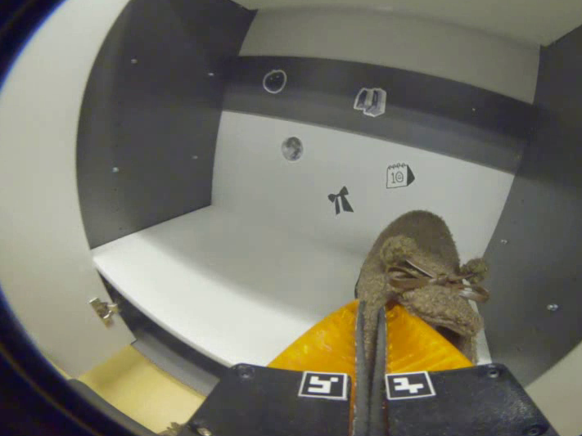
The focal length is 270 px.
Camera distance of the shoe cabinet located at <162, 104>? around 32.0 centimetres
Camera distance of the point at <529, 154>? around 21.7 centimetres
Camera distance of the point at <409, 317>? around 11.5 centimetres
